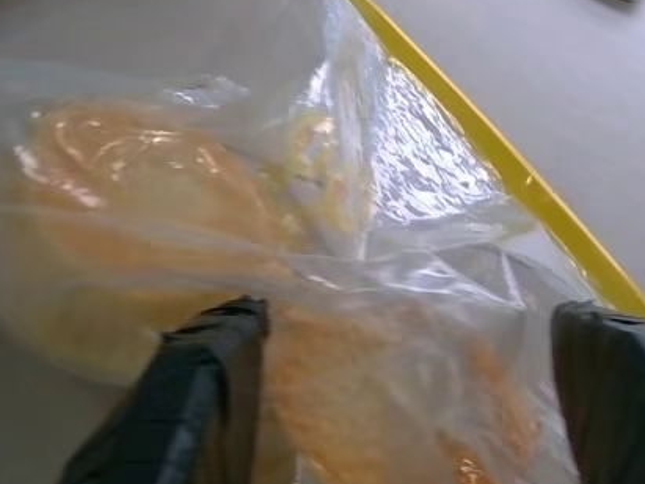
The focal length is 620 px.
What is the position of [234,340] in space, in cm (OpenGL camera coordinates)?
(-1.1, -1.3, -8.0)

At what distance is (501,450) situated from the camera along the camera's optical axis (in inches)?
4.05

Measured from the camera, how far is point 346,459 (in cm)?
10.0

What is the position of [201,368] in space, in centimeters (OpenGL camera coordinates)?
(-1.4, -1.5, -7.1)

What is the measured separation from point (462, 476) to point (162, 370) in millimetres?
57

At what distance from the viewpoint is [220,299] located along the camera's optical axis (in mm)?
110

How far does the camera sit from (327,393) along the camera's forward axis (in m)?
0.104

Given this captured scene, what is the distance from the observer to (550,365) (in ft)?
0.341

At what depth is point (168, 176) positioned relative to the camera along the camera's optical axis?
12.3 centimetres

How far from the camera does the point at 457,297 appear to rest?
4.15 inches

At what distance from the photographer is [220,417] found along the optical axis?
0.226ft

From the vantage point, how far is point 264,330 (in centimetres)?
9.5

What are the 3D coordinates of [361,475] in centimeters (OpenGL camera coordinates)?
(0.6, -3.8, -9.8)
